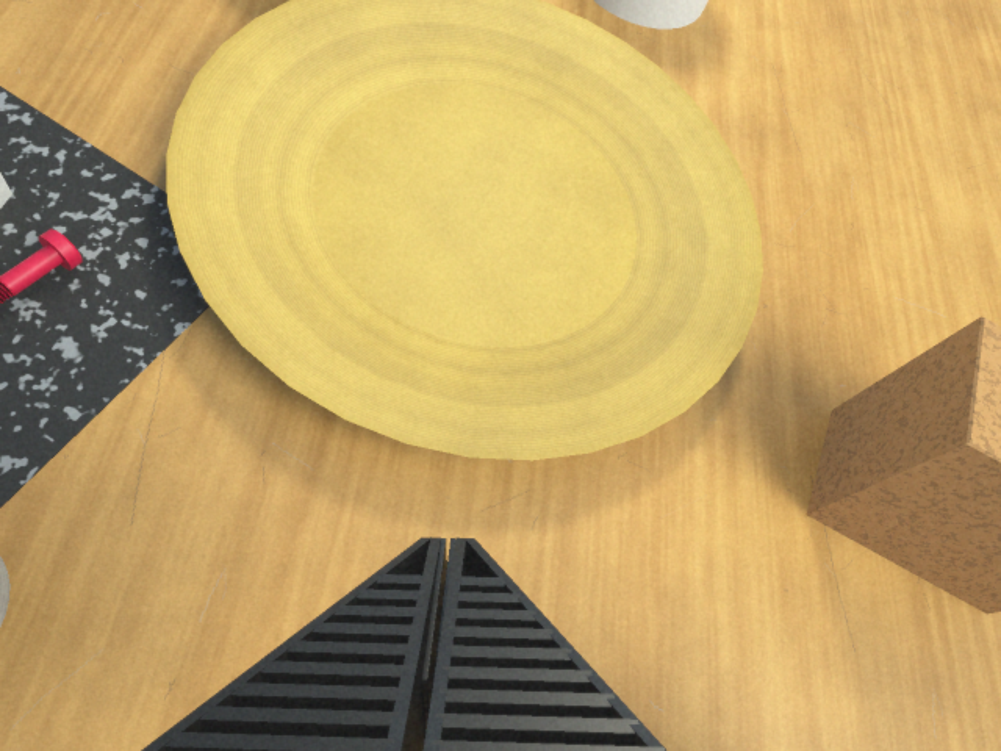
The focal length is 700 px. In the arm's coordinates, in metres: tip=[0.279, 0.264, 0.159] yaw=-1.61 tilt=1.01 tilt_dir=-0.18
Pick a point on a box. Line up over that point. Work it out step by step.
Box: pixel (925, 467)
Where the gripper would land if lowered vertically: (387, 647)
Gap right in the picture: about 0.169 m
Gap up in the picture: about 0.061 m
Picture right, in the arm's axes = (cos(yaw), sin(yaw)) = (cos(-1.61), sin(-1.61)) = (-0.039, -0.999)
Picture up, in the arm's axes = (-sin(yaw), cos(yaw)) = (0.999, -0.039)
Move = gap right * picture right + gap up * picture up = 0.169 * (-0.039, -0.999) + 0.061 * (0.999, -0.039) = (0.054, -0.171) m
Target = tip + move = (0.279, 0.264) + (0.054, -0.171) = (0.333, 0.093) m
Length of the move = sqrt(0.054^2 + (-0.171)^2) = 0.179 m
Already lined up (within 0.02 m)? 0.179 >= 0.02, so no
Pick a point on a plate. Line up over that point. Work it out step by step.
Plate: pixel (465, 222)
Where the gripper would land if lowered vertically: (387, 647)
Gap right in the picture: about 0.016 m
Gap up in the picture: about 0.179 m
Picture right, in the arm's axes = (cos(yaw), sin(yaw)) = (cos(-1.61), sin(-1.61)) = (-0.039, -0.999)
Picture up, in the arm's axes = (-sin(yaw), cos(yaw)) = (0.999, -0.039)
Move = gap right * picture right + gap up * picture up = 0.016 * (-0.039, -0.999) + 0.179 * (0.999, -0.039) = (0.178, -0.023) m
Target = tip + move = (0.279, 0.264) + (0.178, -0.023) = (0.457, 0.241) m
Length of the move = sqrt(0.178^2 + (-0.023)^2) = 0.179 m
Already lined up (within 0.02 m)? 0.179 >= 0.02, so no
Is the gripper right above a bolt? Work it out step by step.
Bolt: pixel (39, 263)
Where the gripper would land if lowered vertically: (387, 647)
Gap right in the picture: about -0.139 m
Gap up in the picture: about 0.121 m
Picture right, in the arm's axes = (cos(yaw), sin(yaw)) = (cos(-1.61), sin(-1.61)) = (-0.039, -0.999)
Picture up, in the arm's axes = (-sin(yaw), cos(yaw)) = (0.999, -0.039)
Move = gap right * picture right + gap up * picture up = -0.139 * (-0.039, -0.999) + 0.121 * (0.999, -0.039) = (0.126, 0.134) m
Target = tip + move = (0.279, 0.264) + (0.126, 0.134) = (0.405, 0.398) m
Length of the move = sqrt(0.126^2 + 0.134^2) = 0.184 m
Lined up (within 0.02 m)? 0.184 >= 0.02, so no
